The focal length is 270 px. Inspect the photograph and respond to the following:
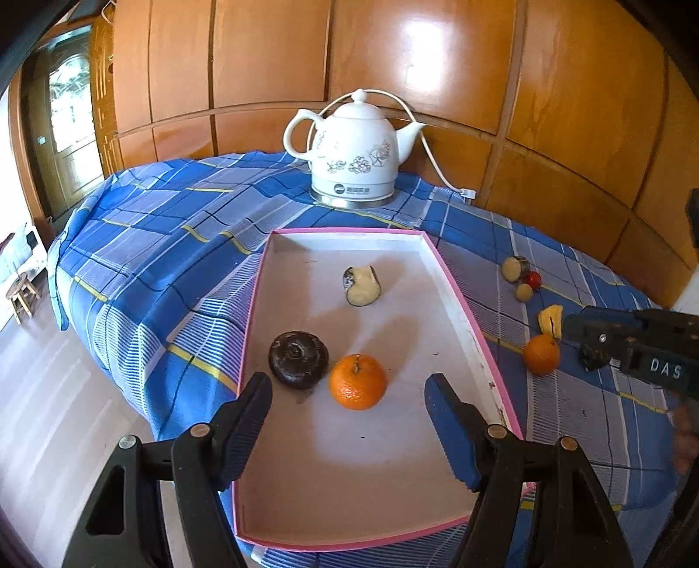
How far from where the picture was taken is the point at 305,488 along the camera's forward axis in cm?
14.3

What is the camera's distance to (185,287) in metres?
0.245

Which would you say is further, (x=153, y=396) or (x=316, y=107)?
(x=316, y=107)

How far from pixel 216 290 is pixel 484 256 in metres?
0.358

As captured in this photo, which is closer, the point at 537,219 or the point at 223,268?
the point at 223,268

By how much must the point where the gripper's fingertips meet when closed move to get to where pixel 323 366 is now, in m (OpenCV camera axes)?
(-0.017, 0.010, 0.061)

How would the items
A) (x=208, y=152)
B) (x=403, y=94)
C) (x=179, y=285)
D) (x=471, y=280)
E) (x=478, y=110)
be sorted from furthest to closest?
(x=208, y=152) → (x=403, y=94) → (x=478, y=110) → (x=471, y=280) → (x=179, y=285)

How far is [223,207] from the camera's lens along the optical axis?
15.00 inches

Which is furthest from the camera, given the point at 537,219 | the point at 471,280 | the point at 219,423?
the point at 537,219

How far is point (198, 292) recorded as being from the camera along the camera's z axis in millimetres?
255

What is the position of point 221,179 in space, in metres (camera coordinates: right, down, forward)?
(-0.287, -0.284, 0.516)

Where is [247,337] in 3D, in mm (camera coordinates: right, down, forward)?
(-75, 25, 191)

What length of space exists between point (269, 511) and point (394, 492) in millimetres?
82

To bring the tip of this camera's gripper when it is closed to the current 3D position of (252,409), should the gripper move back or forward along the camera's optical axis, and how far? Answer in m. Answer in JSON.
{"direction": "back", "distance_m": 0.043}

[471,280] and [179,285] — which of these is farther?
[471,280]

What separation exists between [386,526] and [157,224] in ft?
1.727

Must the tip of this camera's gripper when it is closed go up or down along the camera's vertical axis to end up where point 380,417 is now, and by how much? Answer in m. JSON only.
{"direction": "down", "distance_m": 0.047}

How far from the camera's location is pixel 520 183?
0.443m

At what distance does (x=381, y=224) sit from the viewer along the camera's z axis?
38.2 centimetres

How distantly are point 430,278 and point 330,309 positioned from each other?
12.3 cm

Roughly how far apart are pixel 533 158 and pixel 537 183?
5.6 centimetres

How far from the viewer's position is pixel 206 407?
17.8 centimetres

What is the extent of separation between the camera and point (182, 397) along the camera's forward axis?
0.609ft

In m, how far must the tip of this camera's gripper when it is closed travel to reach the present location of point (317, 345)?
0.067

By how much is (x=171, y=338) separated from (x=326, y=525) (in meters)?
0.208

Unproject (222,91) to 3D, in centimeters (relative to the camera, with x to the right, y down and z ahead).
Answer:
(-35.3, -60.2, 51.7)

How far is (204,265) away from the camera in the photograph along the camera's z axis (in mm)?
271
